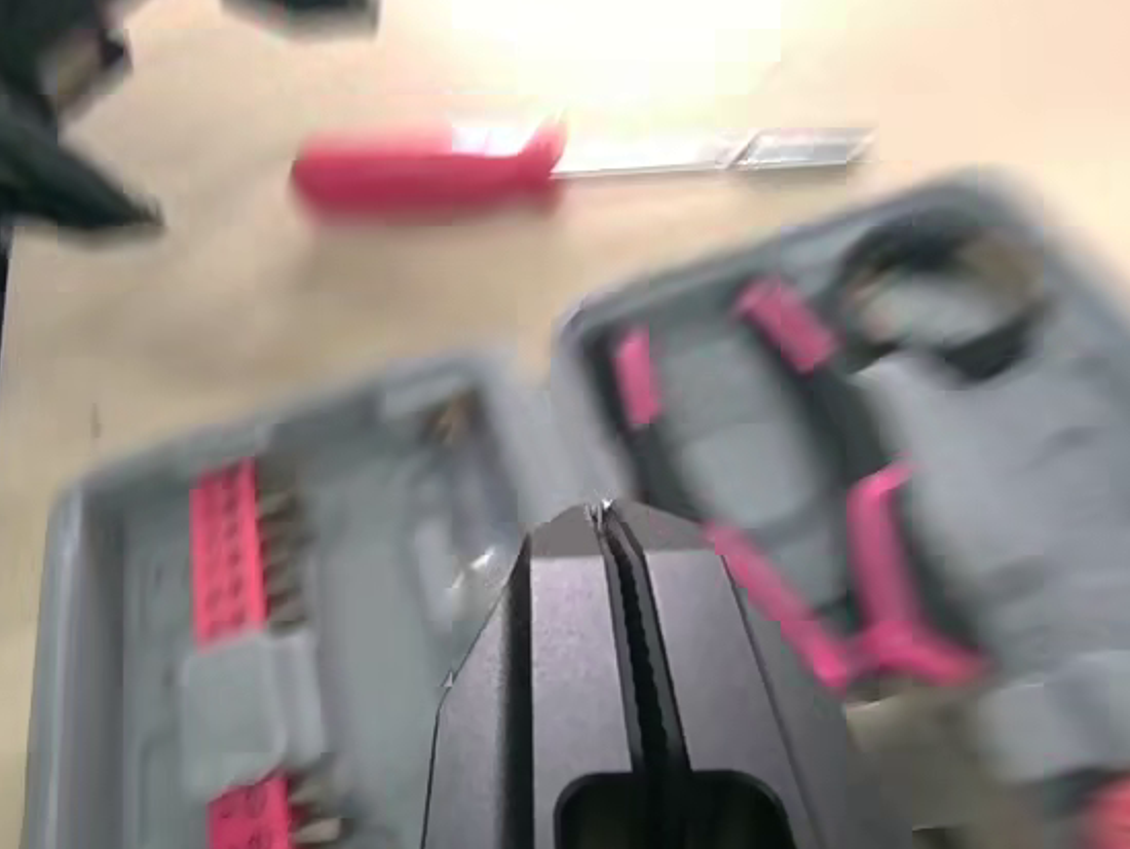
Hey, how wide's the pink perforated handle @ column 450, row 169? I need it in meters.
about 0.027 meters
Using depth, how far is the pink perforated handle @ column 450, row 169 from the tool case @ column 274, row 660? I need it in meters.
about 0.159 meters
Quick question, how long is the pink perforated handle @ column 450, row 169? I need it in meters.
about 0.085 meters
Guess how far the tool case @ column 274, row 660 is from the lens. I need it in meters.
about 0.170 meters
